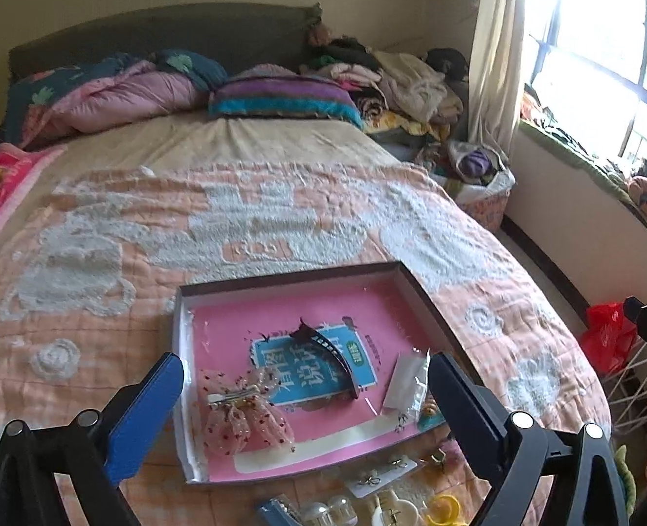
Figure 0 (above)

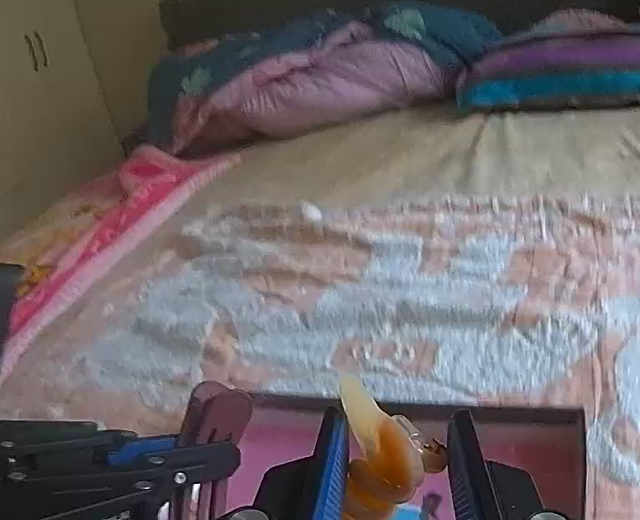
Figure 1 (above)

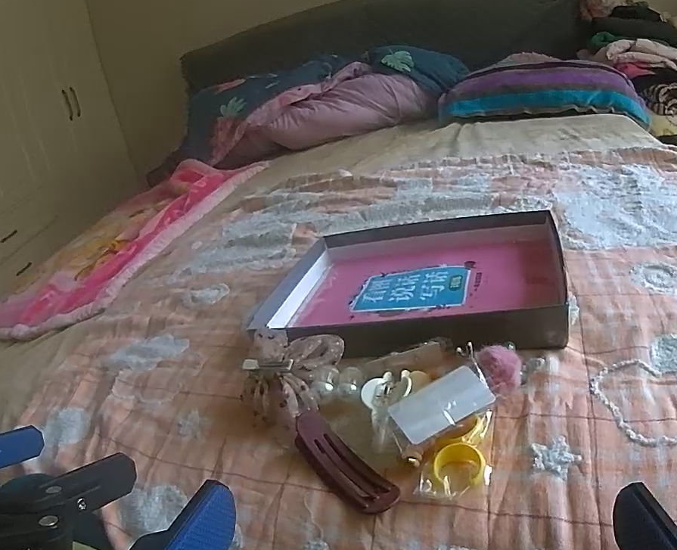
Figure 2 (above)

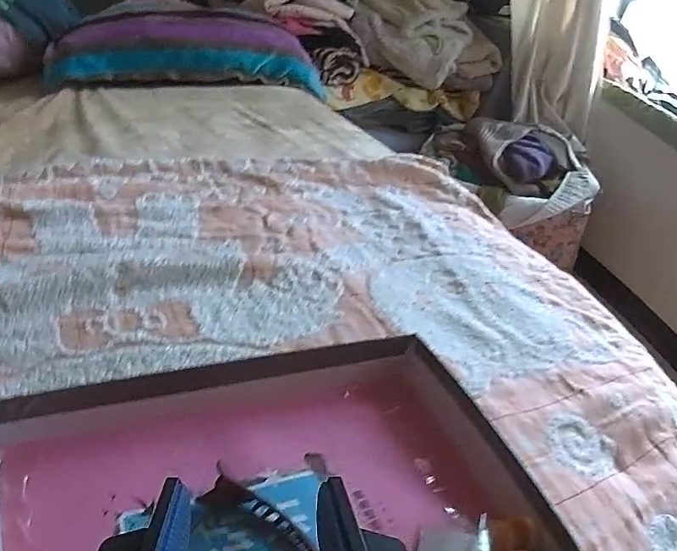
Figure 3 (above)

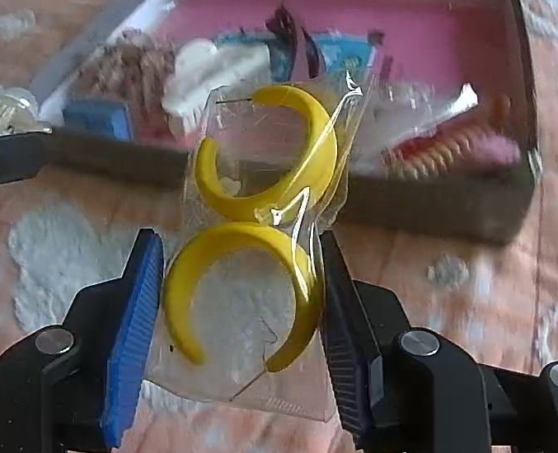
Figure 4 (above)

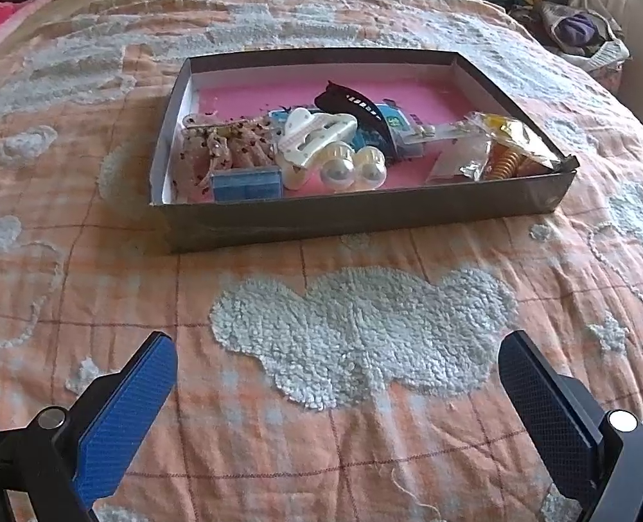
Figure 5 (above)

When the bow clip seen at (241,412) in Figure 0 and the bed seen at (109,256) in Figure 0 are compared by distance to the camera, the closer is the bow clip.
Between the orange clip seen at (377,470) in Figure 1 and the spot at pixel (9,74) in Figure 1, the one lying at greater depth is the spot at pixel (9,74) in Figure 1.
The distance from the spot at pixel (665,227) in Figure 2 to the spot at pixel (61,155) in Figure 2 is 297.4 cm.
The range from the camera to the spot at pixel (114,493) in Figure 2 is 16.8 cm.
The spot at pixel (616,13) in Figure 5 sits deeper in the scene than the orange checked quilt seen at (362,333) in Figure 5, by 92.1 cm.
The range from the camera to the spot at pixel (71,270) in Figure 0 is 34.4 cm.
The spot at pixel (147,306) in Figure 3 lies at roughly 39.3 cm from the camera.
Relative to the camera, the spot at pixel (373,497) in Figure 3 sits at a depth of 28.1 cm.
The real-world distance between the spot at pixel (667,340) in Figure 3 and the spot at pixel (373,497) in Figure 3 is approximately 165.7 cm.
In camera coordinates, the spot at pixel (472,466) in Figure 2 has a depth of 28.1 cm.
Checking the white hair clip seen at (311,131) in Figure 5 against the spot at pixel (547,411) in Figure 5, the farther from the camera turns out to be the white hair clip seen at (311,131) in Figure 5.
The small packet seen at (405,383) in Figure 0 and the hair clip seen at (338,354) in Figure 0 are 7.9 cm apart.
